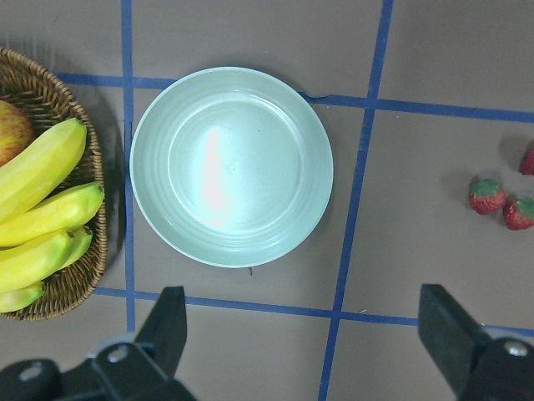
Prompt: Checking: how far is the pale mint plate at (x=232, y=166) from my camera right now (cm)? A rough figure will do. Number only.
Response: 40

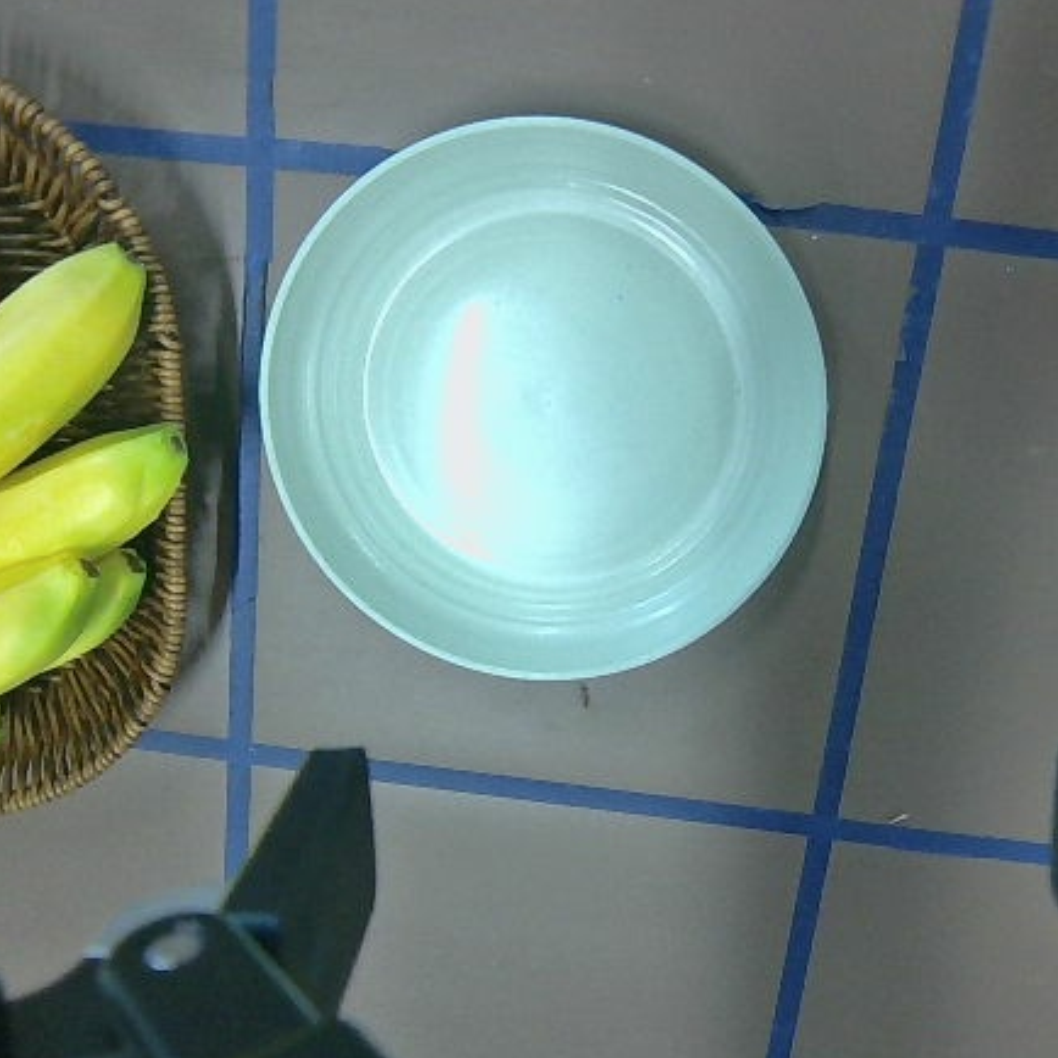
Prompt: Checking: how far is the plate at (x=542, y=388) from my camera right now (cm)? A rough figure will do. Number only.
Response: 41

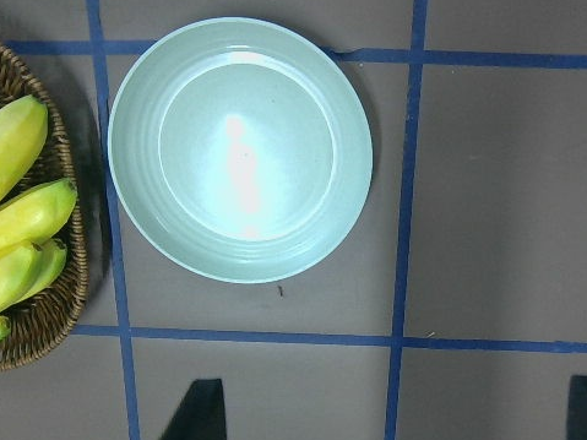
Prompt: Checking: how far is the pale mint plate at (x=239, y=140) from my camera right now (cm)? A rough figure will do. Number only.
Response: 44

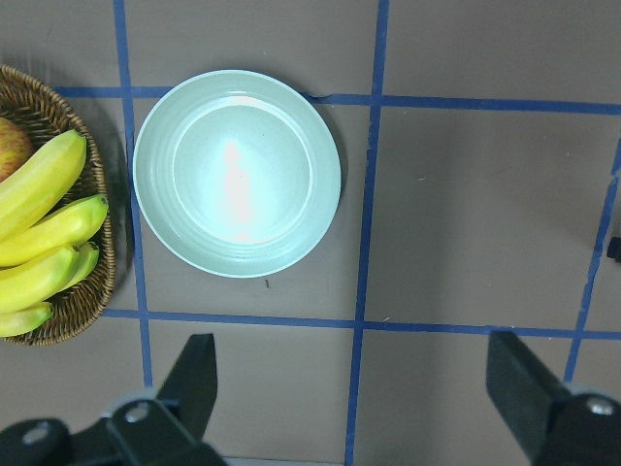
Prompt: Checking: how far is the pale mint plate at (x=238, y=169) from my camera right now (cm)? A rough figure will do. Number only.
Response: 45

